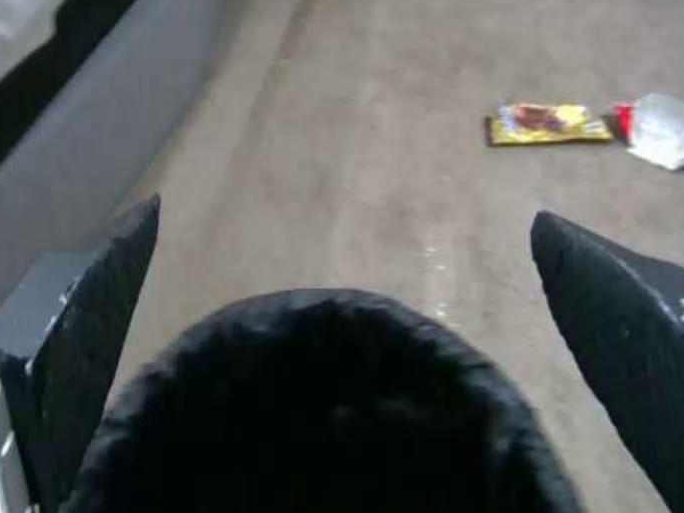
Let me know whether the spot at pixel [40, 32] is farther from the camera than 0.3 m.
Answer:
Yes
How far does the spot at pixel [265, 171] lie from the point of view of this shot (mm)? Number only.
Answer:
810
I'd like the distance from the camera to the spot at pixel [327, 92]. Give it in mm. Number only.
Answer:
944
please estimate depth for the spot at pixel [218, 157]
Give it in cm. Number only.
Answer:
83.2
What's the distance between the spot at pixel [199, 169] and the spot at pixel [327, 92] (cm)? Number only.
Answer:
28.3
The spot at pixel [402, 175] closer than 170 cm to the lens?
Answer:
Yes
